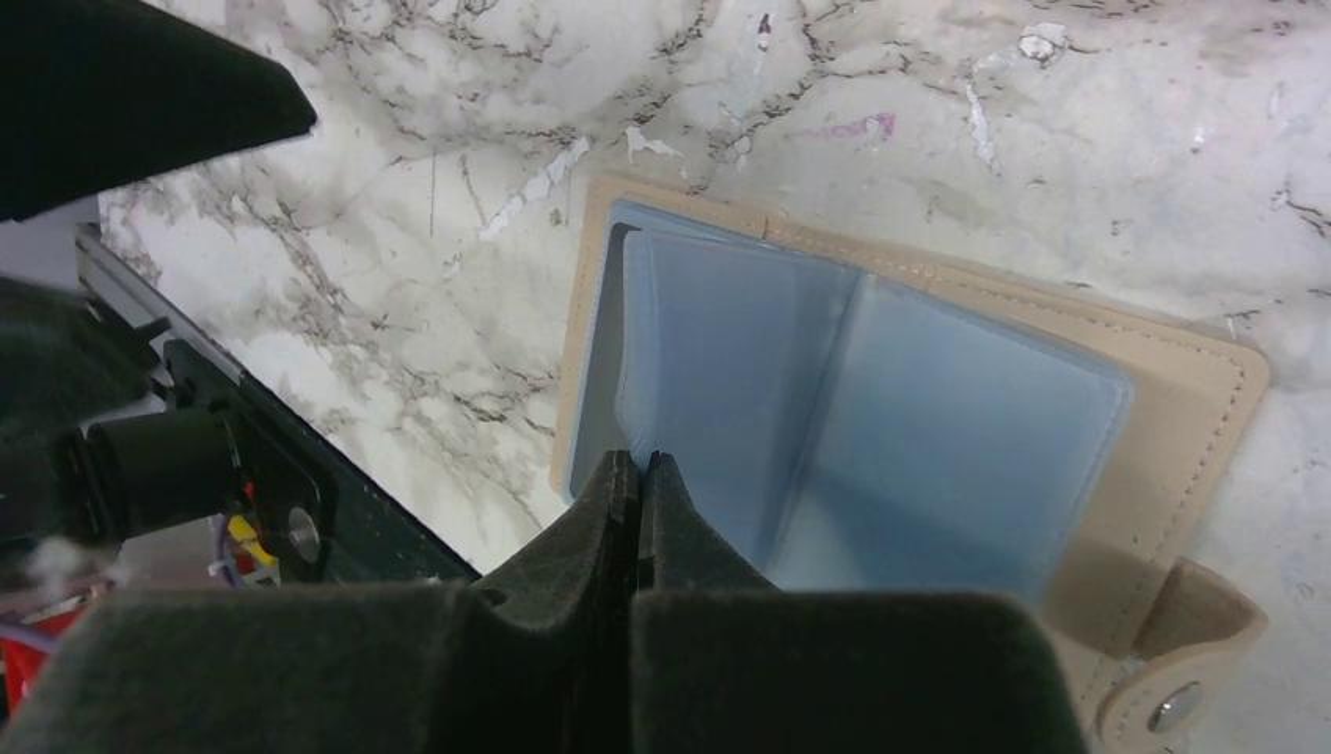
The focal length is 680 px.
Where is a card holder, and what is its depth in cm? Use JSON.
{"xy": [884, 428], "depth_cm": 15.2}
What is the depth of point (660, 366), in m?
0.133
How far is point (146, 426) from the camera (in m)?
0.343
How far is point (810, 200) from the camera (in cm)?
16.1
